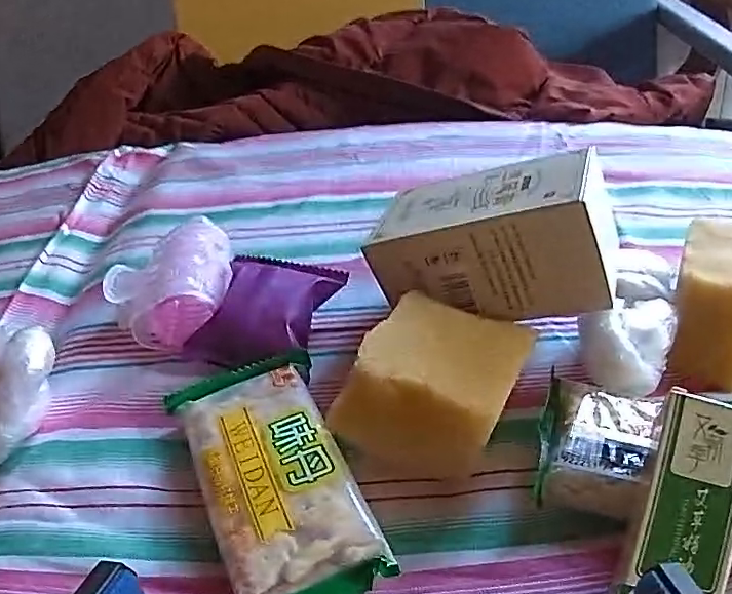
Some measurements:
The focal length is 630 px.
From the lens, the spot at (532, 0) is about 859 mm away.
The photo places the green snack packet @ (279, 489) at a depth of 201 mm.
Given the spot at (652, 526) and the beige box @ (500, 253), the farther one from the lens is the beige box @ (500, 253).
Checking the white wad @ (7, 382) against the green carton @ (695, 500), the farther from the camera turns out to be the white wad.
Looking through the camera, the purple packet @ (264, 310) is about 263 mm away.
